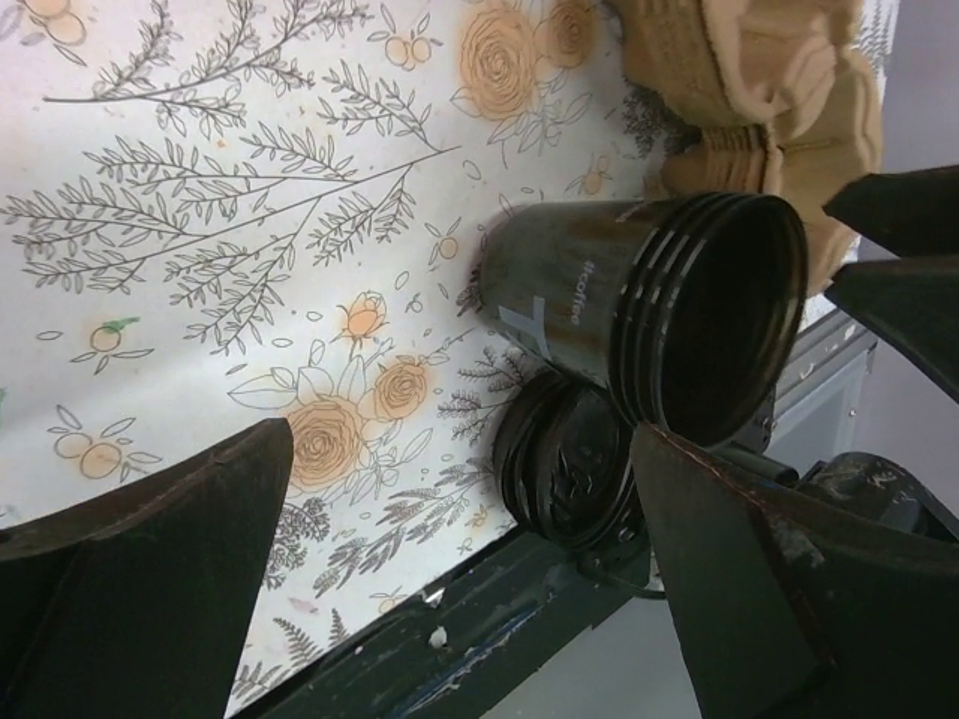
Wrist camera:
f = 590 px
The takeout coffee cup located at (667, 300) is positioned to the gripper's right.
The lateral shift required before the jaws line up with the brown pulp cup carrier located at (730, 63) is 10 centimetres right.
The forward distance from the fingertips along the approach axis to the takeout coffee cup located at (667, 300) is 4 centimetres.
The remaining forward travel before the fingers are even with the brown pulp cup carrier located at (730, 63) is 14 centimetres.
